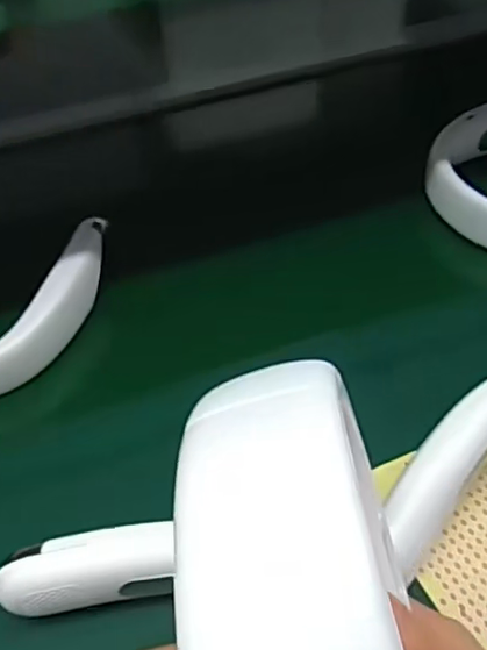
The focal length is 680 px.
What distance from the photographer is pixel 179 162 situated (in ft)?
6.405

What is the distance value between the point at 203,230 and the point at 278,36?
0.636 meters

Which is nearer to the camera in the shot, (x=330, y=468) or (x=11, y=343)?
(x=330, y=468)

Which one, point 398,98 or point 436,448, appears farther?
point 398,98

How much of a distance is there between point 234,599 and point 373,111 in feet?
6.910

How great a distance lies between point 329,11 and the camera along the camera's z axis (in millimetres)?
1673

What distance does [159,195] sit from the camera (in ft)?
6.282

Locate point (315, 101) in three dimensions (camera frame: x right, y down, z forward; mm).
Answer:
(206, -652, 2068)

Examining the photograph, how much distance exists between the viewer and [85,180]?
5.216ft

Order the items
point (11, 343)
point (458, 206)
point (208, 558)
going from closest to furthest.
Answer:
1. point (208, 558)
2. point (11, 343)
3. point (458, 206)

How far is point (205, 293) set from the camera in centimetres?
58.6

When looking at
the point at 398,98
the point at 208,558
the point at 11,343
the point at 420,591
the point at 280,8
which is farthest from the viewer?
the point at 398,98

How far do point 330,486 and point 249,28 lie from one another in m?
1.715

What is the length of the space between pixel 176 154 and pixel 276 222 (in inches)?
15.62

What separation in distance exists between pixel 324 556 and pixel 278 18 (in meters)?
1.730

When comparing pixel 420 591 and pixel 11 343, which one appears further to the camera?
pixel 11 343

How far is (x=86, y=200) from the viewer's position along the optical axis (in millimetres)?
1616

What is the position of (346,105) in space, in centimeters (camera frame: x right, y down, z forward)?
(29.9, -64.2, 207.5)

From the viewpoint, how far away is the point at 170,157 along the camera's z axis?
6.255 feet

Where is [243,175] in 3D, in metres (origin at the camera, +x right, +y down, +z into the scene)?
(-0.005, -0.447, 2.088)

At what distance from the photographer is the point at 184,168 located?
197.0 centimetres

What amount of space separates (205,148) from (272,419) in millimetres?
1927

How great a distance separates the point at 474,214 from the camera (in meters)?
0.619
